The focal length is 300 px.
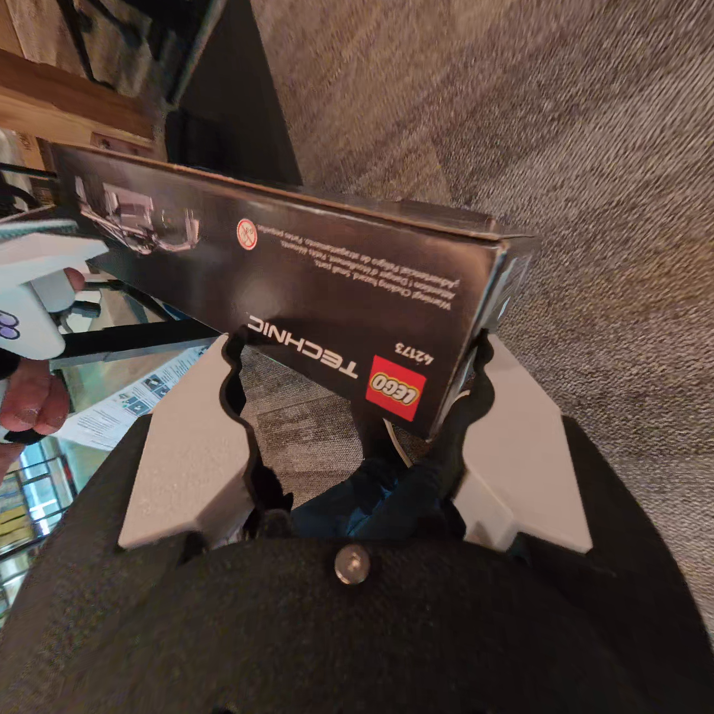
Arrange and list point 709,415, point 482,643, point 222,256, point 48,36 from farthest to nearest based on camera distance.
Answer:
1. point 48,36
2. point 709,415
3. point 222,256
4. point 482,643

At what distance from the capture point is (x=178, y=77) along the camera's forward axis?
1116 millimetres

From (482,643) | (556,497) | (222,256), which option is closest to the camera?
(482,643)

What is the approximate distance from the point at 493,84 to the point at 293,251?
0.675 metres

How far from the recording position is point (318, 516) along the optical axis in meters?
0.589

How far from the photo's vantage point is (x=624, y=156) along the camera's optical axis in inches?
18.04

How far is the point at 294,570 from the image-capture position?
4.9 cm

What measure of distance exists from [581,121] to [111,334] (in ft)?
2.956

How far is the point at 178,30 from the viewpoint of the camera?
100.4cm

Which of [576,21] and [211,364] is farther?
[576,21]

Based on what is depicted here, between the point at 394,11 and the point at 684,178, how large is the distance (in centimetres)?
63.2

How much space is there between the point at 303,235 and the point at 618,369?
2.027ft

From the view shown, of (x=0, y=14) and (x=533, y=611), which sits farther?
(x=0, y=14)

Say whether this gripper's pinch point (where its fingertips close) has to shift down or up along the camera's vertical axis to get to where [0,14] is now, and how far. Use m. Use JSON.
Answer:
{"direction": "up", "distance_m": 2.670}

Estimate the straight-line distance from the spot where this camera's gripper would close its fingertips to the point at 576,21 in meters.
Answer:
0.678

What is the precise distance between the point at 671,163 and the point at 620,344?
10.58 inches

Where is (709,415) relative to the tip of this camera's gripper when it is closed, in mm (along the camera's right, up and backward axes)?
(535, -104, -303)

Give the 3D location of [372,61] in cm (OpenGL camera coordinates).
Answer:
(3.4, 65.7, -66.7)

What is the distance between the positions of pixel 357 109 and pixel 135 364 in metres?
2.035

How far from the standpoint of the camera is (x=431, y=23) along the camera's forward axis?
1.909 ft

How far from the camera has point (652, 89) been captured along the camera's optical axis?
42.8 centimetres

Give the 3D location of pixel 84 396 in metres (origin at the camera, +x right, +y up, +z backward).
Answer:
(-2.691, -0.391, -2.955)

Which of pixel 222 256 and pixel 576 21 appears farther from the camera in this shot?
pixel 576 21

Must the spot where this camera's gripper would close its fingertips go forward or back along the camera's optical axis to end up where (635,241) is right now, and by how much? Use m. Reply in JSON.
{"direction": "forward", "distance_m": 0.316}

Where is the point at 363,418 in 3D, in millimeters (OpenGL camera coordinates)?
(20, -179, -874)

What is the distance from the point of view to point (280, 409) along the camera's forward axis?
113.9 centimetres

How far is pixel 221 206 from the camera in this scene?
125 millimetres
